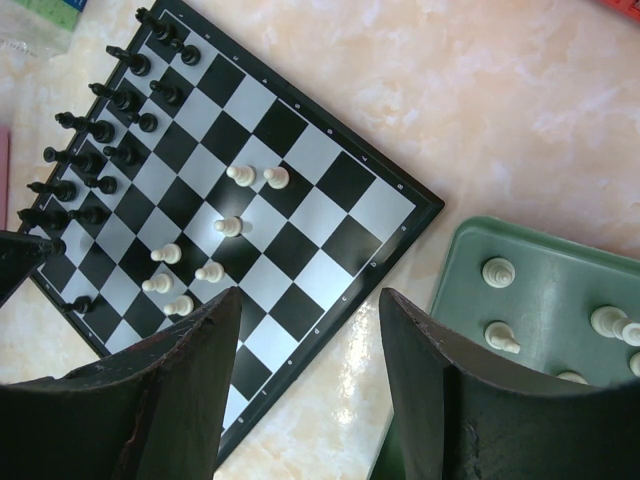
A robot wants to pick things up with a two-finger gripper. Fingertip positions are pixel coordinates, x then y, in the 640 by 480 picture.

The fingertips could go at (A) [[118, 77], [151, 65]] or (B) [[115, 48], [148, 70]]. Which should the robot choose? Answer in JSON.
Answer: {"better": "B", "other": "slips"}

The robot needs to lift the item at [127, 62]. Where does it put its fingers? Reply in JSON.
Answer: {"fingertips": [[128, 44], [134, 77]]}

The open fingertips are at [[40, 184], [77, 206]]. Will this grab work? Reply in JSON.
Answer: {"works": true}

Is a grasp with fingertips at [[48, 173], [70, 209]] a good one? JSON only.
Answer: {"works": true}

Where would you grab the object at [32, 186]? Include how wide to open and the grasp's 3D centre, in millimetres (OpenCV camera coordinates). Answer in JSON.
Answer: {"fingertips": [[46, 173], [76, 205]], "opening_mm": 43, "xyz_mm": [-223, -47, 334]}

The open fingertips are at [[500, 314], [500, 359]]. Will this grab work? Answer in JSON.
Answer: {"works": true}

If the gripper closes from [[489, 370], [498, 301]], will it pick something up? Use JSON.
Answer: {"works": true}

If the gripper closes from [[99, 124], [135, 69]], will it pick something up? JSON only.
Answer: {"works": false, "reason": "blocked"}

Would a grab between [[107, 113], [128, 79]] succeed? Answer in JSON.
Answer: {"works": true}

